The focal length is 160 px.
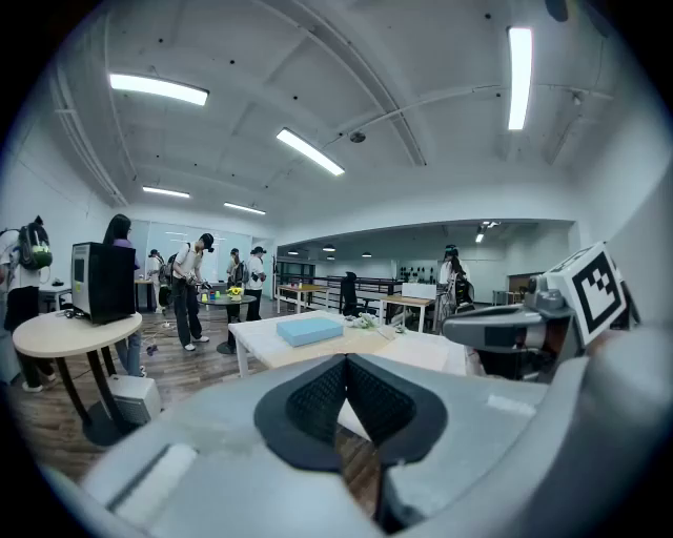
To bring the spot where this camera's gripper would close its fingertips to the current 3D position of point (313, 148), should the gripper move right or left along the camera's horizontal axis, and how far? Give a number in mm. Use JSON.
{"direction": "left", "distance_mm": 397}

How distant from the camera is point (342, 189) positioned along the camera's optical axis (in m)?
3.853

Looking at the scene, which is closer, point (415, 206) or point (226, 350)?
point (226, 350)

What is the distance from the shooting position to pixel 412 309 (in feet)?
12.068

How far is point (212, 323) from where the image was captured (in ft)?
8.607

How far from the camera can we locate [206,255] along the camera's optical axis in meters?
3.983

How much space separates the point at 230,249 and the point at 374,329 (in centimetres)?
540.7

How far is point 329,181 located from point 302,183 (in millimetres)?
803

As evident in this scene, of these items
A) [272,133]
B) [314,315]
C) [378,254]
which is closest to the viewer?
[314,315]

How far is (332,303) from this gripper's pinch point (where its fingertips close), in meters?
4.856

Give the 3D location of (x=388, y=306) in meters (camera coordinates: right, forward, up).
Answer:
(0.949, 3.174, -0.657)

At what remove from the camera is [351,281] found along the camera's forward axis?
303.0cm

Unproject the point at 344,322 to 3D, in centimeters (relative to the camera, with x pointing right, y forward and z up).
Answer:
(1.4, 116.3, -35.8)

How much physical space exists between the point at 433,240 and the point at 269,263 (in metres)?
6.299

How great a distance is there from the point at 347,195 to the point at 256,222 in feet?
11.364

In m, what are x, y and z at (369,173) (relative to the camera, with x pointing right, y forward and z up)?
(0.633, 3.325, 2.360)

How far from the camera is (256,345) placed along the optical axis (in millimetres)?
663

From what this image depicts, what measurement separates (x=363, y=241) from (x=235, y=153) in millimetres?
5115

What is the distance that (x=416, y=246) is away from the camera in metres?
5.901

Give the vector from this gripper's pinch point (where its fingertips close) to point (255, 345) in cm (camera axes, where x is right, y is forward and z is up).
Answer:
(-41.9, 54.7, -27.9)

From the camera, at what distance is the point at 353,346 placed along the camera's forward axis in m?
0.769

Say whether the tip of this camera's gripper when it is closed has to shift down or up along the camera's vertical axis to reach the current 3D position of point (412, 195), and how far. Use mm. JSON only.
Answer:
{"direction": "up", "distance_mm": 1593}

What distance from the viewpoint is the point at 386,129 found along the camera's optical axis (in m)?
2.081

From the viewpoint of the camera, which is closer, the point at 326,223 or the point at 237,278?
the point at 237,278

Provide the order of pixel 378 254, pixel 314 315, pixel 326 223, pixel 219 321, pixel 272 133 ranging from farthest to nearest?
1. pixel 378 254
2. pixel 326 223
3. pixel 219 321
4. pixel 272 133
5. pixel 314 315

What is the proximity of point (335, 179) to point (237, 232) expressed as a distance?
361.9 centimetres

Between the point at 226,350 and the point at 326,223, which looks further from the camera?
the point at 326,223
